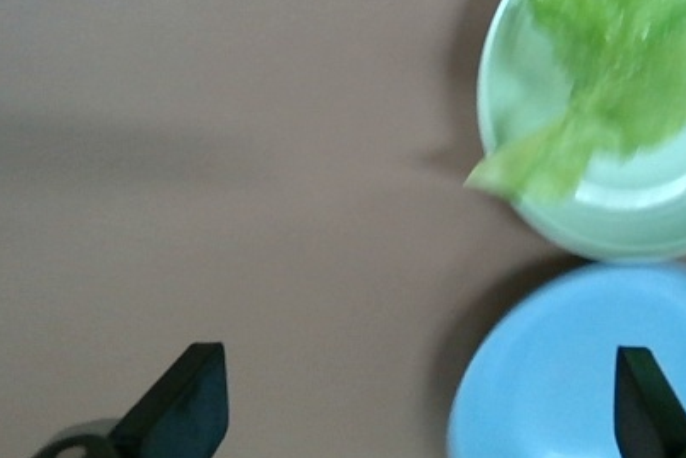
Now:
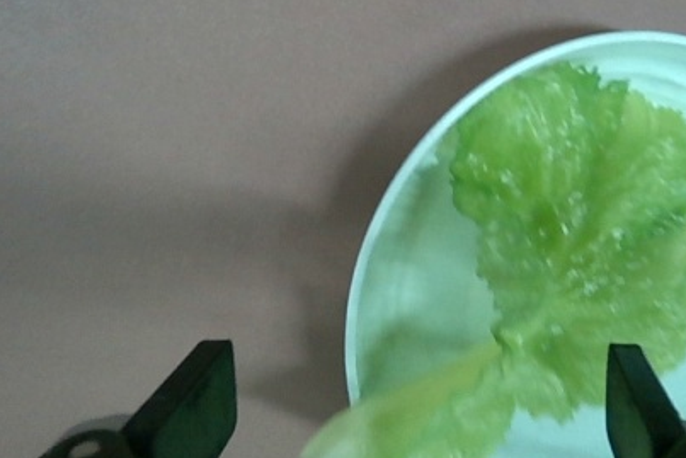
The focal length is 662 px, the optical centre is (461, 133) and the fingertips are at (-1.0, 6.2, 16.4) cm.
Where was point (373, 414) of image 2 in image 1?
[503, 156]
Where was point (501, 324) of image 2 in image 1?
[574, 100]
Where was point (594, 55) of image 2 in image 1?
out of view
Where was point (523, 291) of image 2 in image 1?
[585, 75]
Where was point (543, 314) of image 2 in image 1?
[600, 90]
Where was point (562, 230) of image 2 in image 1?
[606, 36]
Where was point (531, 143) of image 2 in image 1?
out of view
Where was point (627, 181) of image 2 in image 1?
out of view
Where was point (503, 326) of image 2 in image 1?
[575, 101]
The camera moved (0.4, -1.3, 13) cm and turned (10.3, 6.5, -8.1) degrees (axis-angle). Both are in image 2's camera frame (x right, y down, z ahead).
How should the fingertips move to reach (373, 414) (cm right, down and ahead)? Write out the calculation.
Match in image 1: (503, 156)
Lens distortion: small
Corrected for the turn = (503, 156) rotated by (-10.3, -6.5, 8.1) degrees = (416, 277)
Shift in y = 277 - 414 = -137 px
Pixels from centre = 277 - 133 = 144 px
Depth = (focal length * move down - pixels from centre * move ahead) / shift = (662 * (-1.3) - 144 * 13) / (-137) = (-860.6 - 1872) / (-137) = -2732.6 / (-137) = 19.9 cm
Right of the camera = (x - centre x) * depth / focal length = (373 - 461) * 19.9 / 662 = -2.6 cm
Down from the camera = (y - centre y) * depth / focal length = (414 - 133) * 19.9 / 662 = 8.4 cm
From the fingertips = (right, down, depth) - fingertips = (-2.6, 8.4, 19.9) - (-1.0, 6.2, 16.4) = (-1.6, 2.2, 3.5) cm
Would the fingertips close on that exact spot? no
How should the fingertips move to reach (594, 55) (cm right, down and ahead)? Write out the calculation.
Match in image 1: out of view, so can't triangulate
Depth by eye ~ 22.1 cm
Right of the camera = (x - centre x) * depth / focal length = (594 - 461) * 22.1 / 662 = 4.4 cm
Down from the camera = (y - centre y) * depth / focal length = (55 - 133) * 22.1 / 662 = -2.6 cm
From the fingertips = (right, down, depth) - fingertips = (4.4, -2.6, 22.1) - (-1.0, 6.2, 16.4) = (5.4, -8.8, 5.7) cm
Would the fingertips close on that exact spot? no
